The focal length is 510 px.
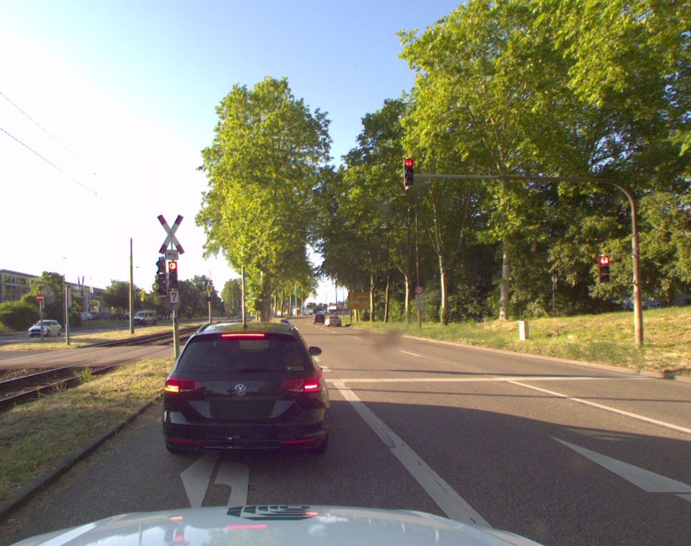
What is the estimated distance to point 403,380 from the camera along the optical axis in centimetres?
1173

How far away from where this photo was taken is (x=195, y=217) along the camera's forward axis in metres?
60.7

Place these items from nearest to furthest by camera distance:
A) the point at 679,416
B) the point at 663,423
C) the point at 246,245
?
the point at 663,423 < the point at 679,416 < the point at 246,245

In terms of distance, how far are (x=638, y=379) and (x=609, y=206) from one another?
2481 centimetres

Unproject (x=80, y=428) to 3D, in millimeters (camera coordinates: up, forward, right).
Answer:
(-1898, 5725, -3303)

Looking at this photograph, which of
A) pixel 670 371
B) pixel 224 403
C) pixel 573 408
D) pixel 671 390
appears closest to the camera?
pixel 224 403

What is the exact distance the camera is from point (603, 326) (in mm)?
21668

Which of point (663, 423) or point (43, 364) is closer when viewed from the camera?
point (663, 423)

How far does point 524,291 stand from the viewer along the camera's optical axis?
131 feet

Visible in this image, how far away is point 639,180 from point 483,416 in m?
27.9

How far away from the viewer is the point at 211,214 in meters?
57.3

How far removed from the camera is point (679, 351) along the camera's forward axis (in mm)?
15218

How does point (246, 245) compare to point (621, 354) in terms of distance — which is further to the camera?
point (246, 245)

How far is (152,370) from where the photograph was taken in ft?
39.1

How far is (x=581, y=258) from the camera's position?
30.1 metres

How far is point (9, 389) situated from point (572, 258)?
92.3 feet

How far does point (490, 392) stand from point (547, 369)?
4771 millimetres

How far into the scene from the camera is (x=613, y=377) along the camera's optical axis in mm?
12803

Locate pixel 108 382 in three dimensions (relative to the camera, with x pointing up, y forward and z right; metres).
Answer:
(-2.29, 9.99, -5.08)

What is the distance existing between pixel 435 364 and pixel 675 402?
7029 mm

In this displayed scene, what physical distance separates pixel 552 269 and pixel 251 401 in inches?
1132

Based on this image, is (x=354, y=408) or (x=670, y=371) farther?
(x=670, y=371)

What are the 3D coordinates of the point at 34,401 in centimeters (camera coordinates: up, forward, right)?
(-243, 875, -600)
